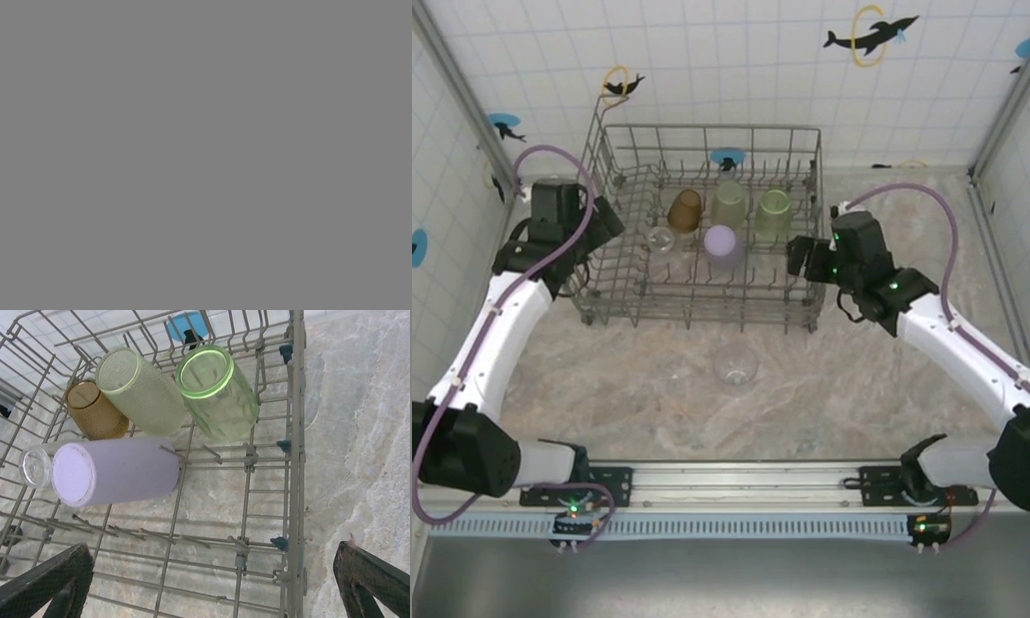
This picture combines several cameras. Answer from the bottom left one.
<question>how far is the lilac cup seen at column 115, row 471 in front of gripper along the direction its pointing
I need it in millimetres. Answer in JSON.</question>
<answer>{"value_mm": 145}</answer>
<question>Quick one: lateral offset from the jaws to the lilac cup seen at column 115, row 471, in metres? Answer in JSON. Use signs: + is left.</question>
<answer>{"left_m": 0.093}</answer>
